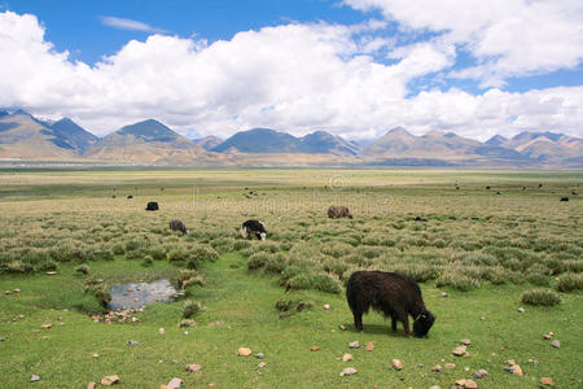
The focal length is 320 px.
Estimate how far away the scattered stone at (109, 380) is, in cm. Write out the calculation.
Endpoints: (100, 381), (119, 379)
Physical size ~ 33.7 cm
Size in pixels = sqrt((119 - 100)**2 + (381 - 379)**2) = 19 px
Distance from the camera = focal length * physical size / size in pixels = 320 * 33.7 / 19 = 567.6 cm
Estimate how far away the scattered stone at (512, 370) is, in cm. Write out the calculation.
Endpoints: (505, 366), (522, 375)
Physical size ~ 32.8 cm
Size in pixels = sqrt((522 - 505)**2 + (375 - 366)**2) = 19 px
Distance from the camera = focal length * physical size / size in pixels = 320 * 32.8 / 19 = 552.4 cm
